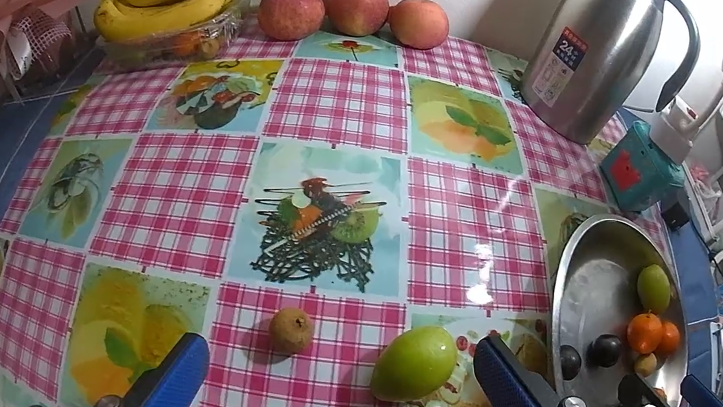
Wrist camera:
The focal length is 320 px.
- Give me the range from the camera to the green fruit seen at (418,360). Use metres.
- 0.155 m
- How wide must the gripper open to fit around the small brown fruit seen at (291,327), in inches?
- 1.0 in
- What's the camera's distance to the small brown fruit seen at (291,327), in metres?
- 0.169 m
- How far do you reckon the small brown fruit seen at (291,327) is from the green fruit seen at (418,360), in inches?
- 2.8 in
